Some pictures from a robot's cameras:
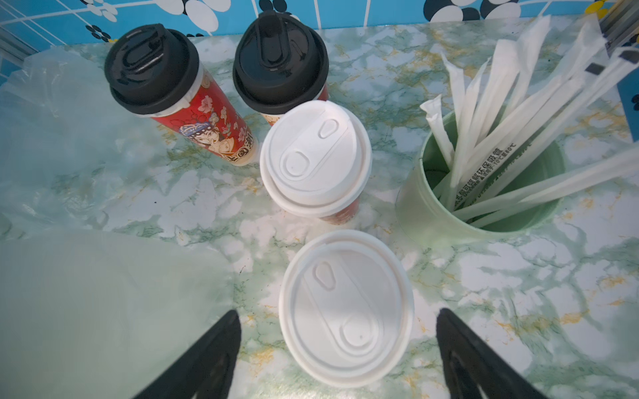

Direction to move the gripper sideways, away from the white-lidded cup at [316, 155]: right.
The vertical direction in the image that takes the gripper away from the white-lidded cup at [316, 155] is down.
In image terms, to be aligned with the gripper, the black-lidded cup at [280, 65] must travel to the right.
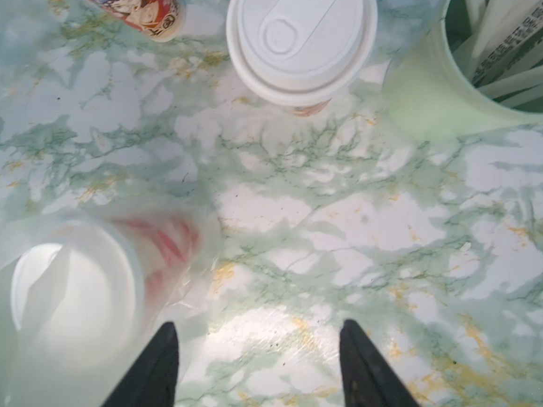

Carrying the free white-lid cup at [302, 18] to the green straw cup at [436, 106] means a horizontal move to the right in the frame.
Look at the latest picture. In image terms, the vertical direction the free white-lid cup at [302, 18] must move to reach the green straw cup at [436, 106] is down.
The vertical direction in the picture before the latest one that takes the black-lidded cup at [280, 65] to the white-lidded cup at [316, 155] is down.
